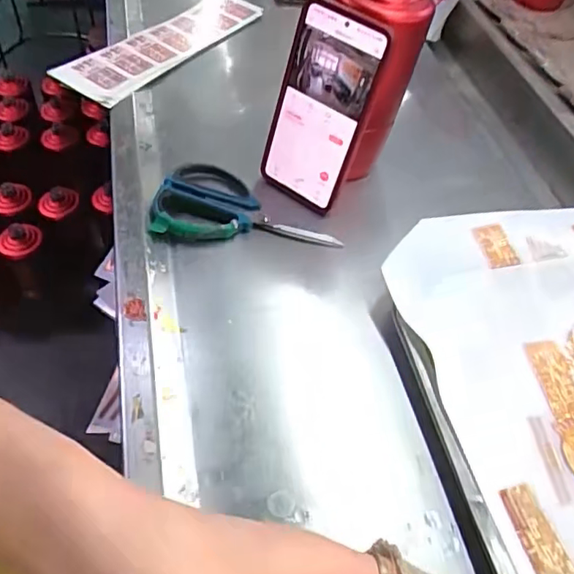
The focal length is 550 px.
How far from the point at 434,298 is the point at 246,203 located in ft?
0.60

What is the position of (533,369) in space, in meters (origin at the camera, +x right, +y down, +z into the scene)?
(0.187, 0.062, 0.429)

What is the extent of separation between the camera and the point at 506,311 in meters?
0.45

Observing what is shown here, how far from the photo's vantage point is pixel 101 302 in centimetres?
73.3

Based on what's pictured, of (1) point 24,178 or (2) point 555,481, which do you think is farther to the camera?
(1) point 24,178

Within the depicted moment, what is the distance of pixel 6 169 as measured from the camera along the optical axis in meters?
1.19

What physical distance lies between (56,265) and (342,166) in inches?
29.67

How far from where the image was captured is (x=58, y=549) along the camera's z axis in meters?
0.20

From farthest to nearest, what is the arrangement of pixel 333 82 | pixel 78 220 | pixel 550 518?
1. pixel 78 220
2. pixel 333 82
3. pixel 550 518

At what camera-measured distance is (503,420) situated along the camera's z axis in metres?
0.40

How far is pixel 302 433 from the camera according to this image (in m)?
0.38

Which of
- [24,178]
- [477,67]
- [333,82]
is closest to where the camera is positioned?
[333,82]

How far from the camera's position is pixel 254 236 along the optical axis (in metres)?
0.48

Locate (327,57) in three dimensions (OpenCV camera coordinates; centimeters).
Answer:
(3.2, -18.5, 43.9)

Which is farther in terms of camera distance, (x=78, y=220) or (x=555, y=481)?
(x=78, y=220)

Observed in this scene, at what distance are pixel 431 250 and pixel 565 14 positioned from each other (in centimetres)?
58.2

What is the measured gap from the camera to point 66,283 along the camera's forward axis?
105.4cm

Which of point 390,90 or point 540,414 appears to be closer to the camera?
point 540,414

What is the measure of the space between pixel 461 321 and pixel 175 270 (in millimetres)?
231

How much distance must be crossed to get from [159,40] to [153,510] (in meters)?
0.59

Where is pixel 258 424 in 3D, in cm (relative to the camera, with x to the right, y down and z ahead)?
(-2.0, 9.3, 38.1)

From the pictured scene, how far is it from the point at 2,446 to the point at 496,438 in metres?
0.31

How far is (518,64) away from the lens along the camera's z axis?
2.174 ft
